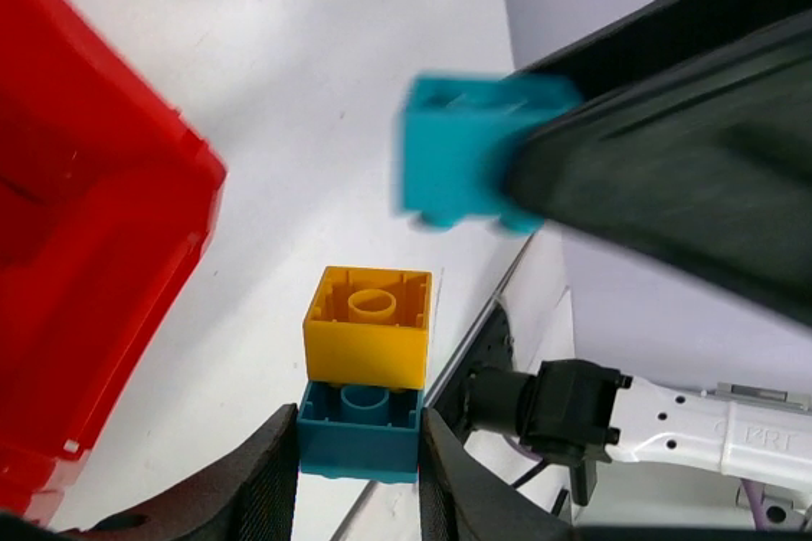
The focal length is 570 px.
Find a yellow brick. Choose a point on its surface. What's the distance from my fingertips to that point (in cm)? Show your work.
Where the fingertips would meet: pixel (358, 416), depth ~ 14.9 cm
Yellow brick: pixel (364, 327), depth ~ 13.6 cm
Ahead = object depth - fingertip depth = 13.6 - 14.9 = -1.3 cm
Right of the fingertips ~ 0.2 cm
Down from the fingertips ~ -2.3 cm
Distance = sqrt(ahead**2 + right**2 + down**2) = sqrt((-1.3)**2 + 0.2**2 + (-2.3)**2) = 2.6 cm
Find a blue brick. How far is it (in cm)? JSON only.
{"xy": [464, 125], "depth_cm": 9.5}
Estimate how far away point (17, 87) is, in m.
0.18
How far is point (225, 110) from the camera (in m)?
0.29
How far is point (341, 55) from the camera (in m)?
0.35
